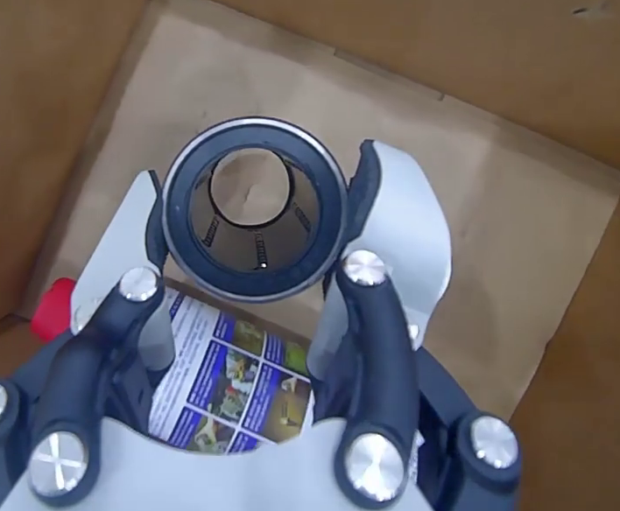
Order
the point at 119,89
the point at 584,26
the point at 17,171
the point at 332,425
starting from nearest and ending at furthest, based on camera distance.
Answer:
the point at 332,425
the point at 584,26
the point at 17,171
the point at 119,89

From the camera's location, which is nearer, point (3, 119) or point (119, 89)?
point (3, 119)

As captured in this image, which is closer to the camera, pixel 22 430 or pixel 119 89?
pixel 22 430

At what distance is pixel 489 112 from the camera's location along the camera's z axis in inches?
9.44

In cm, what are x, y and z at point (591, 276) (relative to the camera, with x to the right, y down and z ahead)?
(15.2, 1.1, 25.4)

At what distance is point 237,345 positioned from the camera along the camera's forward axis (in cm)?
19.9

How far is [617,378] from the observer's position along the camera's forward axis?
219mm

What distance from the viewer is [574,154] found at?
248 millimetres

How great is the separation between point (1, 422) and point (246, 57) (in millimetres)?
208

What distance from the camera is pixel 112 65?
20.3 cm

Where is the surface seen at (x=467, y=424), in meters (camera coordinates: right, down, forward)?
(0.025, 0.028, 0.078)

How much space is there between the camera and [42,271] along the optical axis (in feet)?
0.750

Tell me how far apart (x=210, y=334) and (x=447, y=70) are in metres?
0.169

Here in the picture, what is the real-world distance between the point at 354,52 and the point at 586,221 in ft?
0.528

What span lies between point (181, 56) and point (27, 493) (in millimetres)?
219

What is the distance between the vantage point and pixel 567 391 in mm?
243

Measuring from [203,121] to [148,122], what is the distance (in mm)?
32

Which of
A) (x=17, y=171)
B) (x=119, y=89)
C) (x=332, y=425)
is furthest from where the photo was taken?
(x=119, y=89)

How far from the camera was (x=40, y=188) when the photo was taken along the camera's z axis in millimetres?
190

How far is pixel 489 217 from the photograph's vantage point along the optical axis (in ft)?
0.823

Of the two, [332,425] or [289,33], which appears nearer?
[332,425]

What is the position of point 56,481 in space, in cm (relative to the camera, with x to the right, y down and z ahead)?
(-3.4, 3.0, 5.5)
